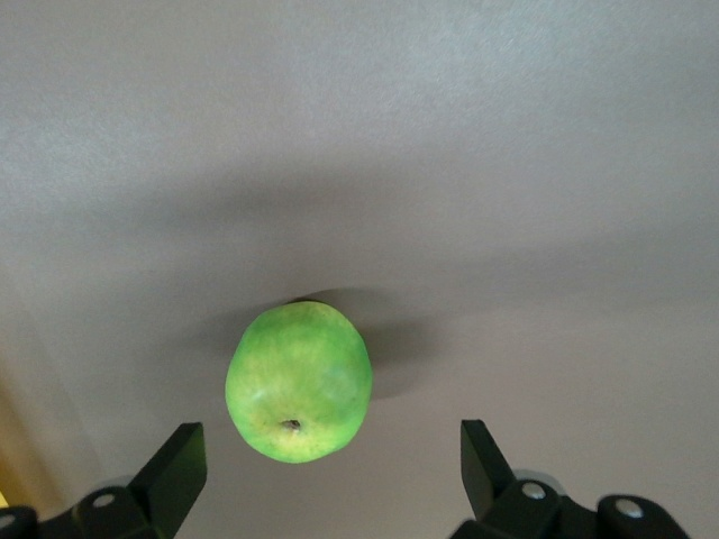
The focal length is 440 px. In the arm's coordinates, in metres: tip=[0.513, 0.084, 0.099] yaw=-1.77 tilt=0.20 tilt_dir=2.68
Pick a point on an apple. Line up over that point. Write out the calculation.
Apple: pixel (298, 383)
Where the gripper would land: (344, 360)
Error right in the image ≈ -0.020 m
Error up in the image ≈ -0.005 m
Image right, in the arm's axes = (cos(yaw), sin(yaw)) = (cos(-1.77), sin(-1.77)) = (-0.198, -0.980)
Image up, in the arm's axes = (-sin(yaw), cos(yaw)) = (0.980, -0.198)
Move = error right × image right + error up × image up = -0.020 × (-0.198, -0.980) + (-0.005) × (0.980, -0.198) = (-0.001, 0.021) m
New position = tip + move = (0.513, 0.084) + (-0.001, 0.021) = (0.512, 0.105) m
Length of the move = √((-0.001)² + 0.021²) = 0.021 m
Lined up to begin with (within 0.02 m)? 0.021 ≥ 0.02, so no
